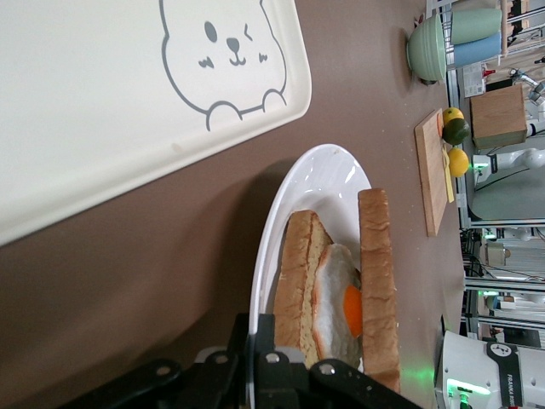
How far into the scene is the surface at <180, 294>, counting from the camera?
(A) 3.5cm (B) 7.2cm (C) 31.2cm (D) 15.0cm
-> (D) 15.0cm
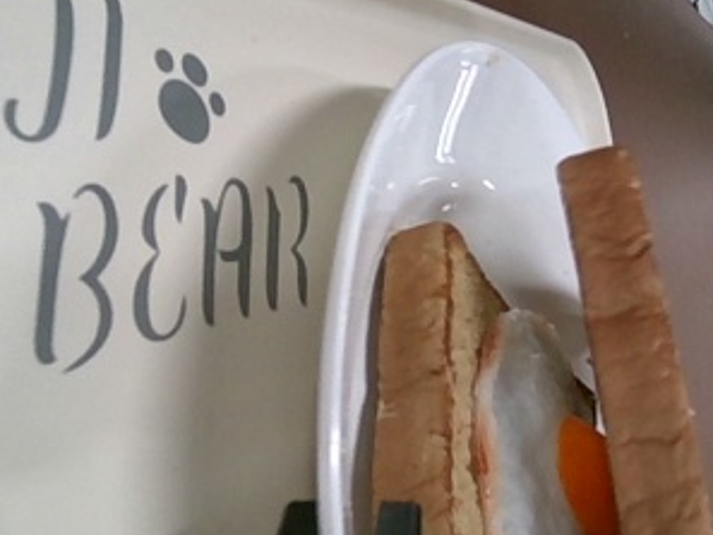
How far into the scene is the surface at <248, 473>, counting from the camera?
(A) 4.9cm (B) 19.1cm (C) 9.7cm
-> (B) 19.1cm
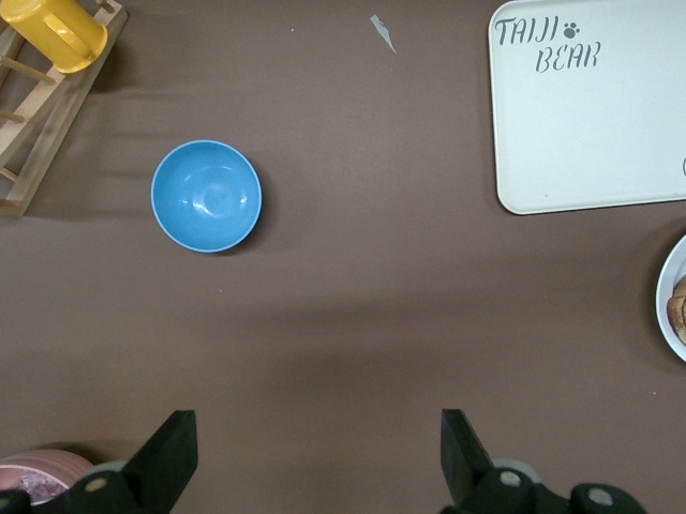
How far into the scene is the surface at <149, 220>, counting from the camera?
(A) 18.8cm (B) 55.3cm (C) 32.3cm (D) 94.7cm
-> (B) 55.3cm
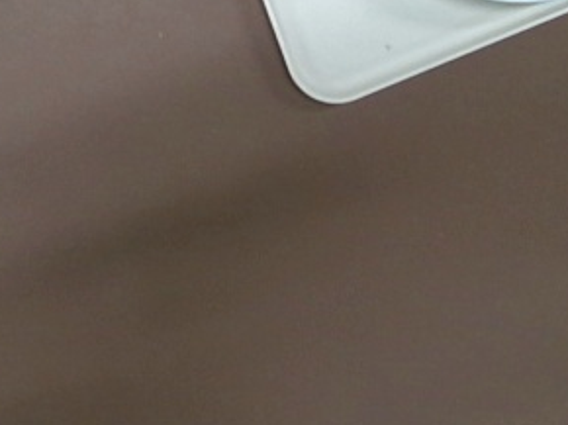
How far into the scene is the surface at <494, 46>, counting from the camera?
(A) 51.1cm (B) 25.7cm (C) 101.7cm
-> (A) 51.1cm
